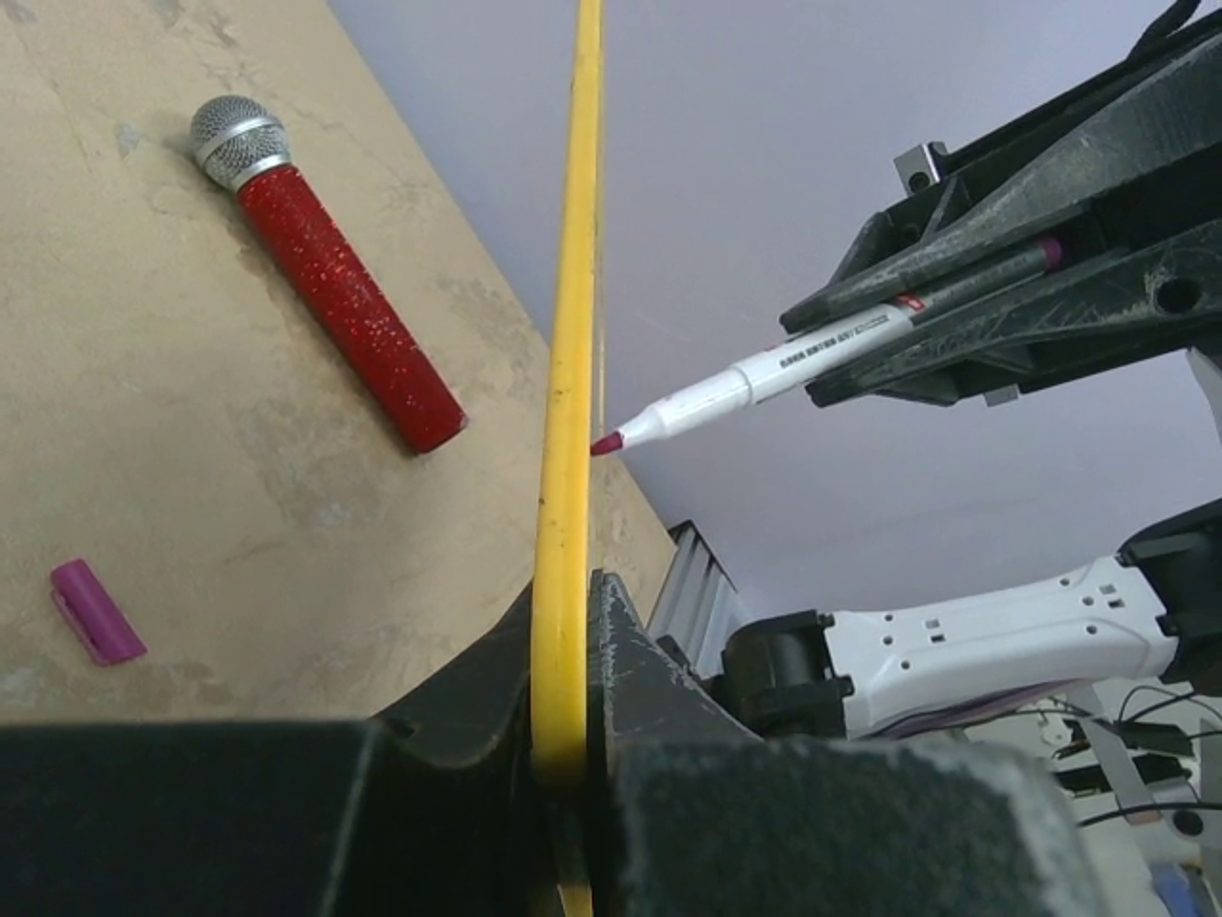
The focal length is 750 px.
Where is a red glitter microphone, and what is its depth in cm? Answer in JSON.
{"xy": [239, 142], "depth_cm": 40.7}
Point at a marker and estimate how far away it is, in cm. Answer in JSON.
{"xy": [760, 377], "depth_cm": 15.4}
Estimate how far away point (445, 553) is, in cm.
45.8
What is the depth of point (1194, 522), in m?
0.456
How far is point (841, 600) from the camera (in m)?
0.803
